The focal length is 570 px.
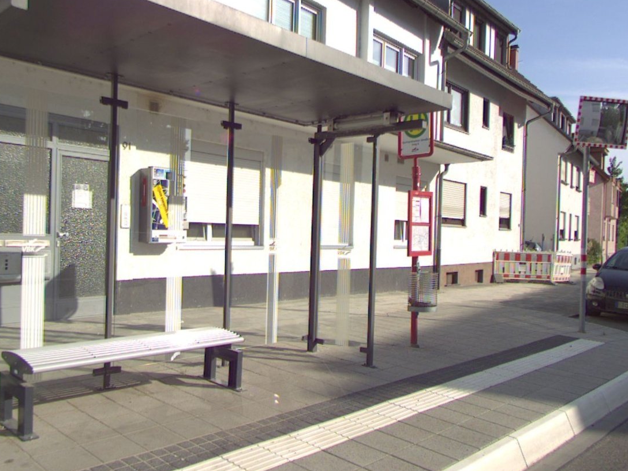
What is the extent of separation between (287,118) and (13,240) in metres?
3.46

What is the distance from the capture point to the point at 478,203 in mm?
19048

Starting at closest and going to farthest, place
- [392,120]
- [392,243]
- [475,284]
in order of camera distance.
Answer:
[392,120]
[475,284]
[392,243]

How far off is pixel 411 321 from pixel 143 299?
13.0ft

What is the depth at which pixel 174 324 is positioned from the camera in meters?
6.97

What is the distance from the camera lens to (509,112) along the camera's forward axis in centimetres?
2208

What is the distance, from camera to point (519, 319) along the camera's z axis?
32.8 ft

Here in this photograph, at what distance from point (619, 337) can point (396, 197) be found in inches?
235

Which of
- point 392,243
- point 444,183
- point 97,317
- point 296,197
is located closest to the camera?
point 97,317

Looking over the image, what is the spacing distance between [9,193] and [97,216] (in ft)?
4.27

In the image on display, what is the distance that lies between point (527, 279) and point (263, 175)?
1420cm

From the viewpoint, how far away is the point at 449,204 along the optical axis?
57.3 feet

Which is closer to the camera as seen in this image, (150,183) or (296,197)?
(150,183)

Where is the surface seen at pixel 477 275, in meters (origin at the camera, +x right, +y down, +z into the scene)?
(5.01, 1.19, 18.99)

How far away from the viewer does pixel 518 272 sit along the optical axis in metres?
20.6

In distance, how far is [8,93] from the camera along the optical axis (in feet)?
20.2

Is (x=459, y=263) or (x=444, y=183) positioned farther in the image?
(x=459, y=263)

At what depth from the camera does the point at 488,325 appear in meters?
8.98

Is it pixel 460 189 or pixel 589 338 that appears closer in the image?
pixel 589 338

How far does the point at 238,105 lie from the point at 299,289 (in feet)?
19.0

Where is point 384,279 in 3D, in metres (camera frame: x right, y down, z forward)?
(1.56, 0.96, 13.46)

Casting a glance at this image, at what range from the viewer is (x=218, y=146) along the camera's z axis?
30.0ft

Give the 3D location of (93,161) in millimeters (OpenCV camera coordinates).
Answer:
(-2904, -937, 7214)
